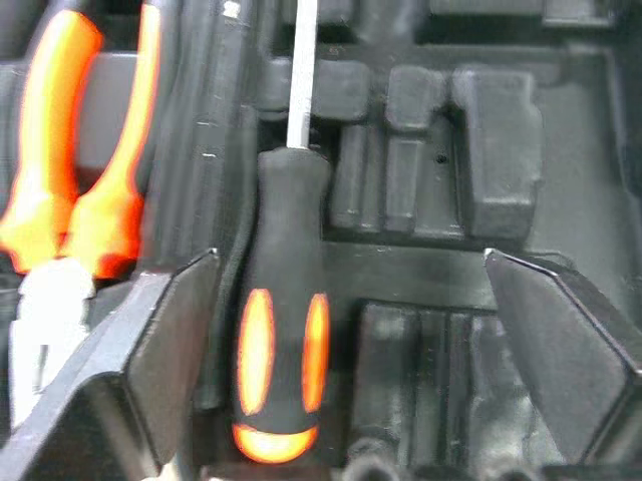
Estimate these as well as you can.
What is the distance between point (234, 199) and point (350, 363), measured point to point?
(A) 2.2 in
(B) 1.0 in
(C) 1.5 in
(A) 2.2 in
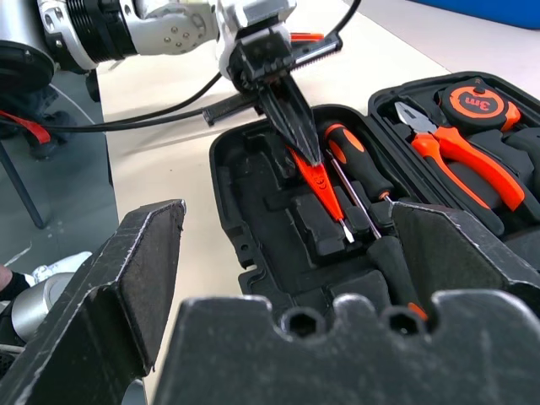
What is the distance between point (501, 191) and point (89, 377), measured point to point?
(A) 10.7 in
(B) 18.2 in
(A) 10.7 in
